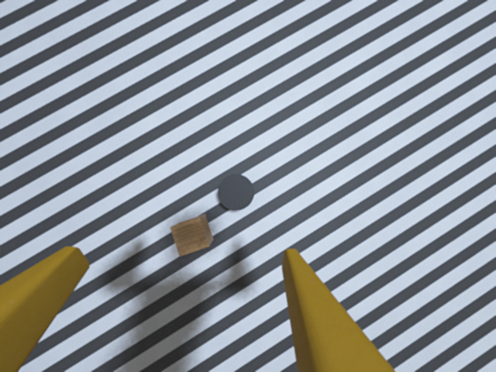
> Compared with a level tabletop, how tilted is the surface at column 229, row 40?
0 deg.
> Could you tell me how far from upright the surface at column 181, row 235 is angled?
90 deg.
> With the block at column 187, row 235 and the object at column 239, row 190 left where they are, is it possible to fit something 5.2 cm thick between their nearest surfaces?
No.
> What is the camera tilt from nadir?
3 deg.
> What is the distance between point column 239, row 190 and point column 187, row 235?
7.3 cm.
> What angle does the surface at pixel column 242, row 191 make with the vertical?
90 deg.
